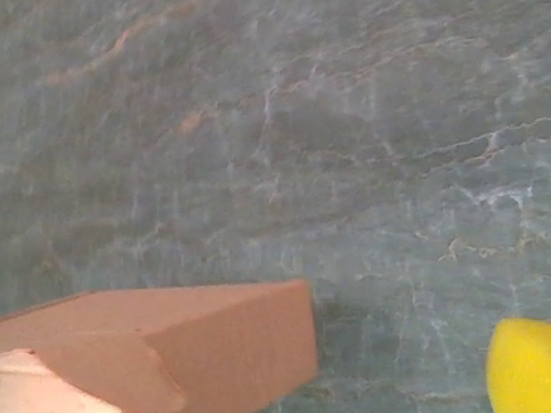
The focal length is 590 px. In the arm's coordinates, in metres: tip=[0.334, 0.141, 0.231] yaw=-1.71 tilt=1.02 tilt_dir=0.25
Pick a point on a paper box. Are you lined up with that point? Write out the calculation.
Paper box: at (117, 379)
Going straight down, the gripper lands at: (493, 389)
Offset right in the image ≈ -0.075 m
Offset up in the image ≈ 0.000 m
Image right, in the arm's axes = (cos(yaw), sin(yaw)) = (cos(-1.71), sin(-1.71)) = (-0.139, -0.990)
Image up, in the arm's axes = (-sin(yaw), cos(yaw)) = (0.990, -0.139)
Move = offset right · image right + offset up · image up = -0.075 · (-0.139, -0.990) + 0.000 · (0.990, -0.139) = (0.010, 0.074) m
Goal = tip + move = (0.334, 0.141) + (0.010, 0.074) = (0.344, 0.215) m
Distance to move = √(0.010² + 0.074²) = 0.075 m
Lined up (within 0.02 m)? 0.075 ≥ 0.02, so no
